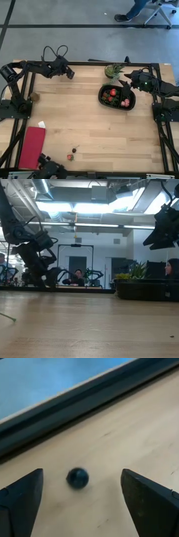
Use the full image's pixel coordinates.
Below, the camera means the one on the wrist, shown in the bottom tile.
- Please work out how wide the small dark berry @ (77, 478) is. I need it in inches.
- 0.6 in
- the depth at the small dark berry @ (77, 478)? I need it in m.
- 0.109 m
